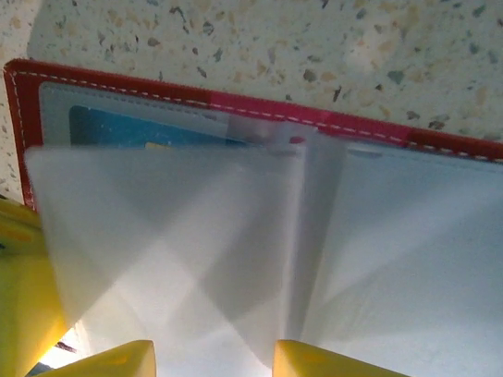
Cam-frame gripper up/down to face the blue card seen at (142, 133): Up
